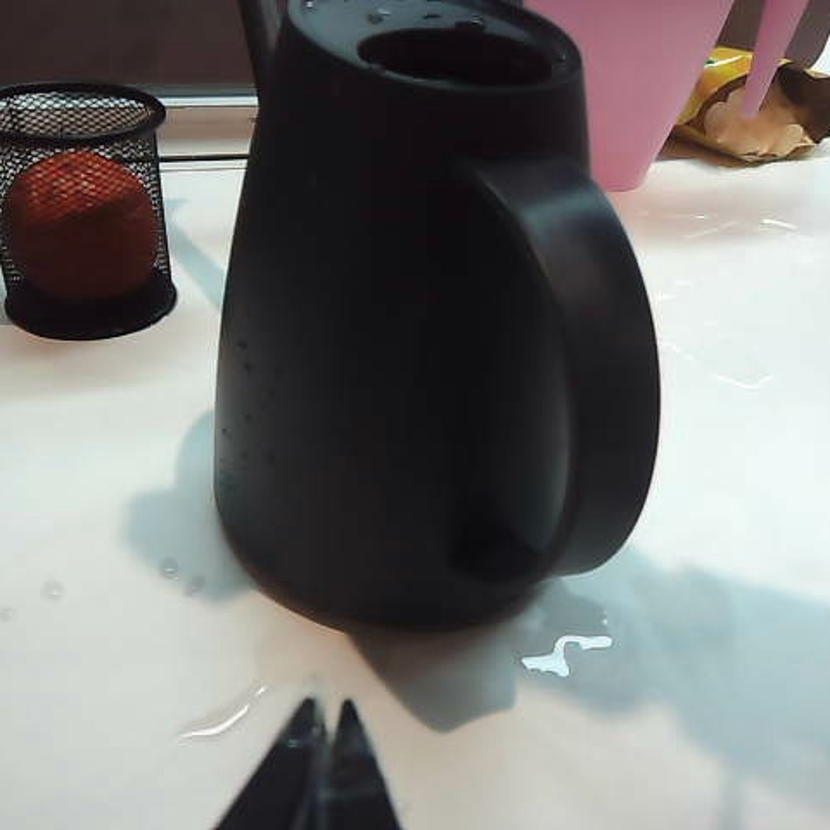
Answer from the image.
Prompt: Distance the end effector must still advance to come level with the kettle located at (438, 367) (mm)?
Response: 123 mm

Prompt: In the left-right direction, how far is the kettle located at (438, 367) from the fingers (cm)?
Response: right: 1.8 cm

